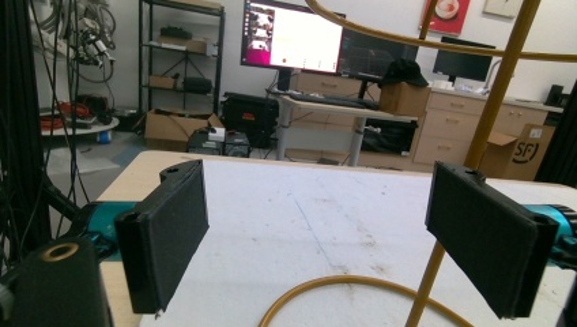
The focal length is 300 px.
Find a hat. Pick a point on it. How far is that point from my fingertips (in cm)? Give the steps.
Where the fingertips would meet: at (313, 183), depth ≈ 11.4 cm
Hat: at (403, 71), depth ≈ 170.5 cm
Forward = object depth − fingertip depth = 170.5 − 11.4 = 159.1 cm
Right of the fingertips ≈ 65.4 cm
Down from the fingertips ≈ -54.0 cm
Straight-line distance = √(forward² + right² + down²) = √(159.1² + 65.4² + (-54.0)²) = 180.3 cm
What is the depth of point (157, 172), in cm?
44.5
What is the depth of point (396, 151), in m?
3.094
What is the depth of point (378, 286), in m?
0.235
